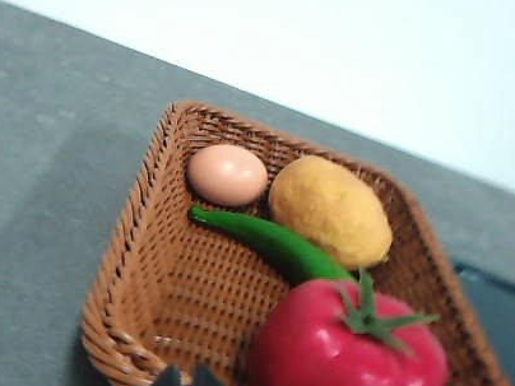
1. Side of the chilli at [269, 242] with respect to the end effector: left or right?
Right
2. Is the gripper going to be short of the chilli at [269, 242] even after moving 0.15m in the direction it points? Reply YES or NO.
YES
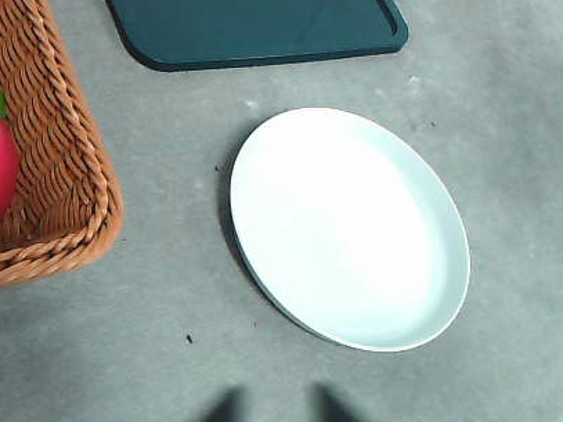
3. Side of the basket at [62, 154] with respect to the end effector: left or right?
Left
4. Is the gripper going to be short of the basket at [62, 154] even after moving 0.38m in the direction it points? Reply YES or NO.
NO
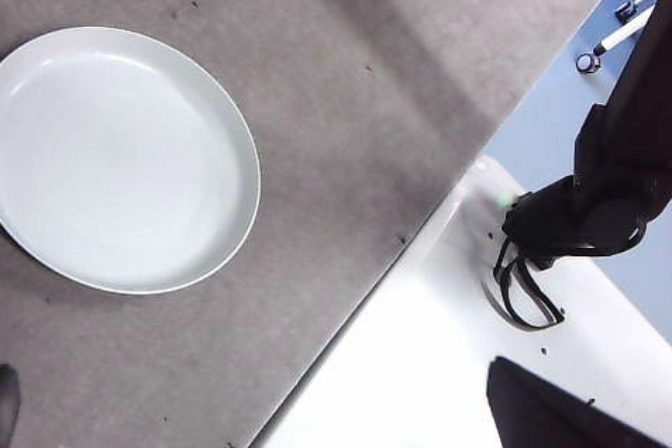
5. Side of the plate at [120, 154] with respect to the end effector: left or right?
Left
6. Is the gripper going to be short of the plate even after moving 0.6m in the direction it points? Reply YES or NO.
NO
